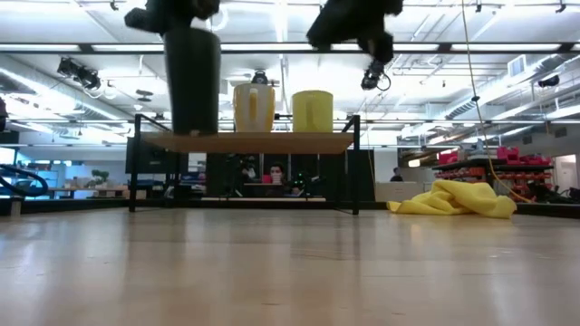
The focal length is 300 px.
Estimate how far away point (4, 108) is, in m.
0.413
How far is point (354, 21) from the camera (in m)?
0.330
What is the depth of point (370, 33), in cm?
32.8
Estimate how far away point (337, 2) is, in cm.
30.9
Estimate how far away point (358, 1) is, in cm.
29.0
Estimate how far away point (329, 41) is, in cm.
32.3
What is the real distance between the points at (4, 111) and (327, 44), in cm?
45.3
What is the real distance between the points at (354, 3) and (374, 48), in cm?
10.8
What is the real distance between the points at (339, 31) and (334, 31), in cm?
0.5
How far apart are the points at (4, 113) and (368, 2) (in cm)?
49.8
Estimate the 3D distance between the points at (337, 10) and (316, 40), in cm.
3.5
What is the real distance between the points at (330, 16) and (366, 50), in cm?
11.4
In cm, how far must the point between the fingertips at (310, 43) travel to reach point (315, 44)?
0.7
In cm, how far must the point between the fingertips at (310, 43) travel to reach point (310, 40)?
0.9
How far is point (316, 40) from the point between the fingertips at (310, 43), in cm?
1.0
